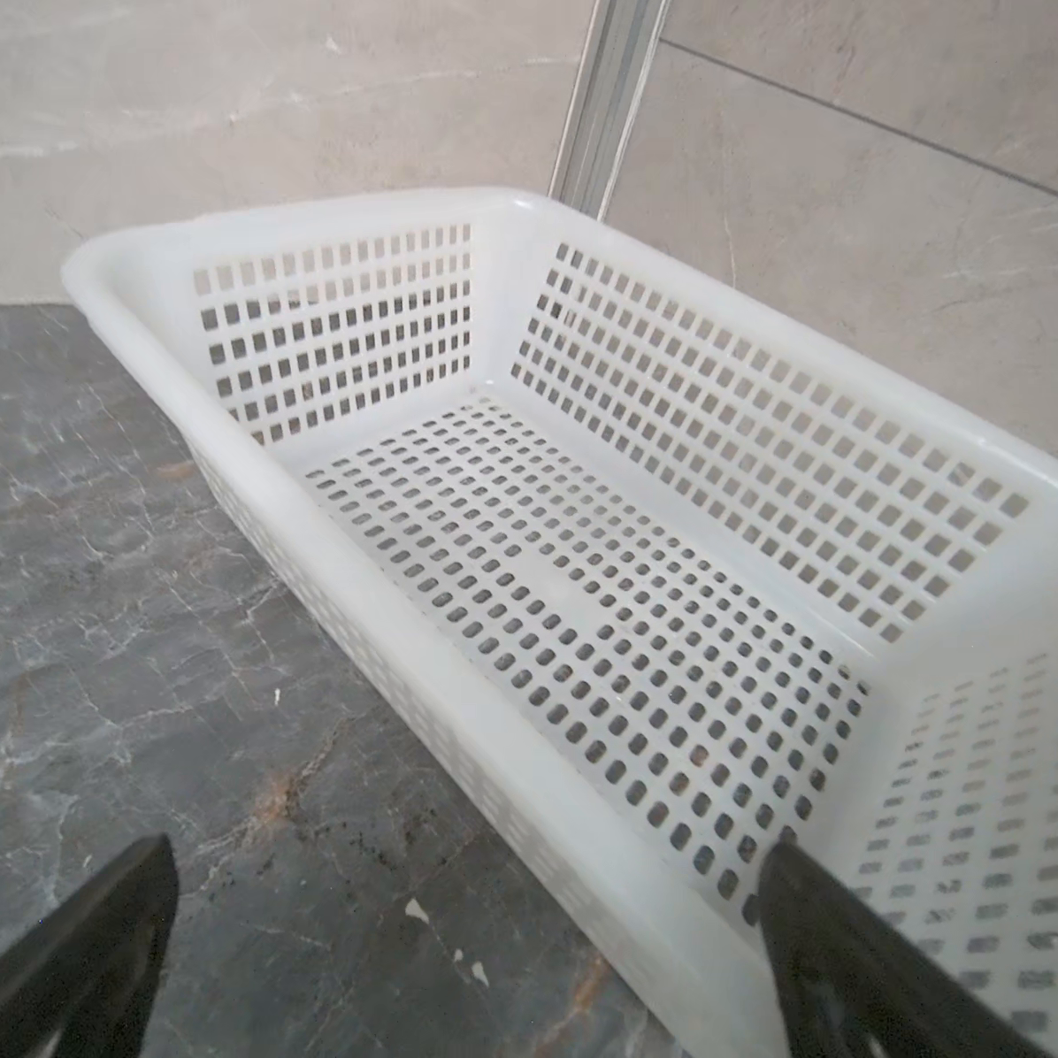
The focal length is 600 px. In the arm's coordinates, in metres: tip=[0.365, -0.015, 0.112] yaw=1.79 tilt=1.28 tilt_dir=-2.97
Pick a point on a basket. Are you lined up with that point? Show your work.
Basket: at (299, 216)
Going straight down, the gripper lands at: (401, 1007)
Gap right in the picture ≈ -0.074 m
Gap up in the picture ≈ 0.235 m
Picture right, in the arm's axes = (cos(yaw), sin(yaw)) = (cos(1.79), sin(1.79)) = (-0.217, 0.976)
Picture up, in the arm's axes = (-sin(yaw), cos(yaw)) = (-0.976, -0.217)
Move = gap right × picture right + gap up × picture up = -0.074 × (-0.217, 0.976) + 0.235 × (-0.976, -0.217) = (-0.213, -0.123) m
Goal = tip + move = (0.365, -0.015) + (-0.213, -0.123) = (0.152, -0.138) m
Distance to move = √((-0.213)² + (-0.123)²) = 0.246 m
Lined up (within 0.02 m)? 0.246 ≥ 0.02, so no
